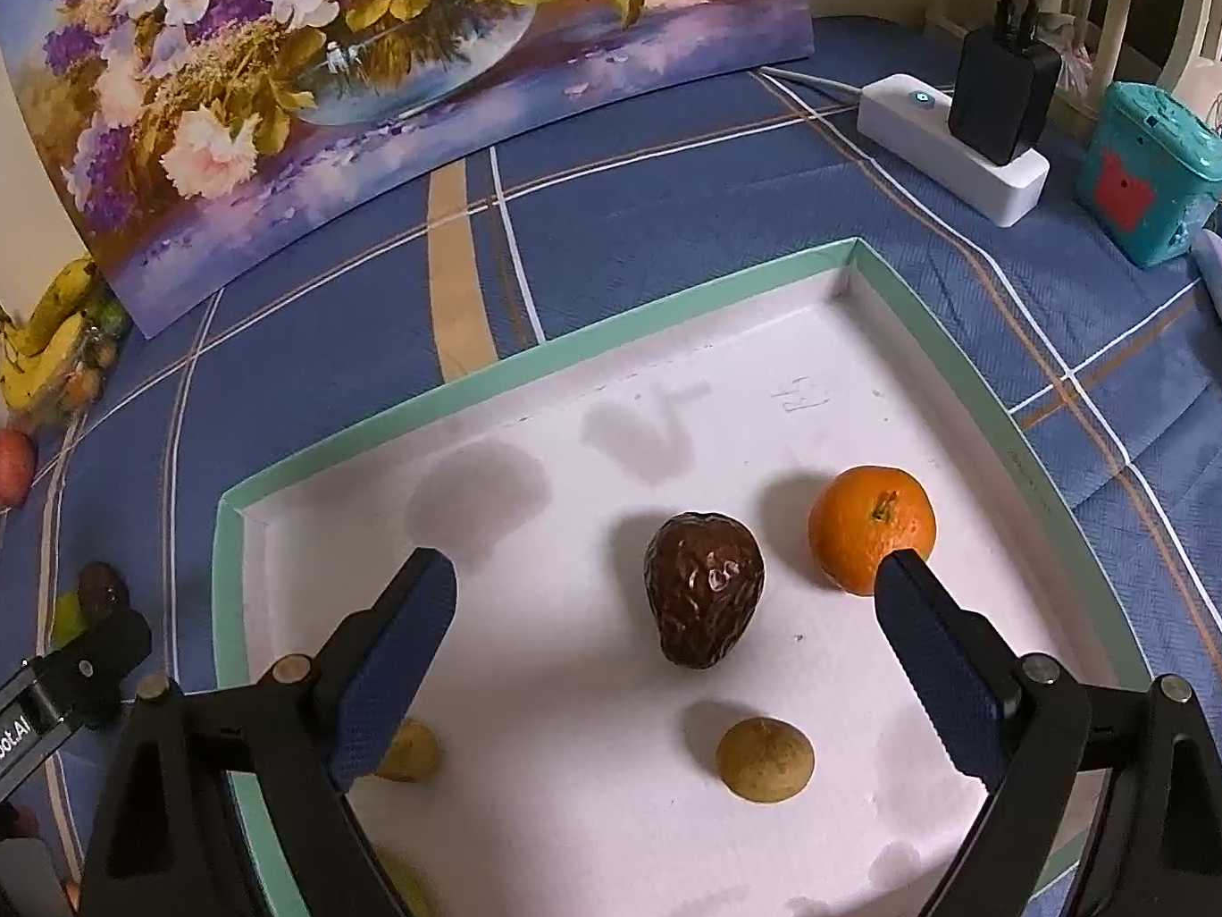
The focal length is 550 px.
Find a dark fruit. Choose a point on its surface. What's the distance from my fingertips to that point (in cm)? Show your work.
Where the fingertips would meet: at (665, 554), depth ≈ 12.9 cm
Dark fruit: at (700, 561), depth ≈ 14.6 cm
Forward = object depth - fingertip depth = 14.6 - 12.9 = 1.7 cm
Right of the fingertips ≈ 1.0 cm
Down from the fingertips ≈ 0.7 cm
Total distance = sqrt(forward^2 + right^2 + down^2) = sqrt(1.7^2 + 1.0^2 + 0.7^2) = 2.1 cm
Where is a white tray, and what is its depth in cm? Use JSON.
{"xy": [576, 820], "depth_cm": 13.3}
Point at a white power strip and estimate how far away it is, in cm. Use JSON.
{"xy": [904, 113], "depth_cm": 25.8}
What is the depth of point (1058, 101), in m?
0.311
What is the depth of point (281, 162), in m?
0.281
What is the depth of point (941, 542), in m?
0.165
